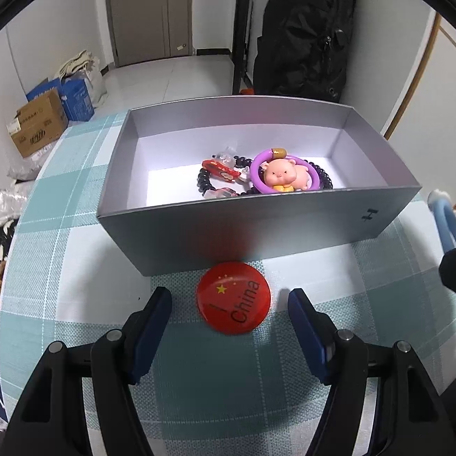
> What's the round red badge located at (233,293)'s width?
4.2 cm
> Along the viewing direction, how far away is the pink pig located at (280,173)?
13.9 cm
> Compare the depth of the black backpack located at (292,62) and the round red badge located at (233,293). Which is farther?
the black backpack
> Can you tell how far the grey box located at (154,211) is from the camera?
7.7 cm
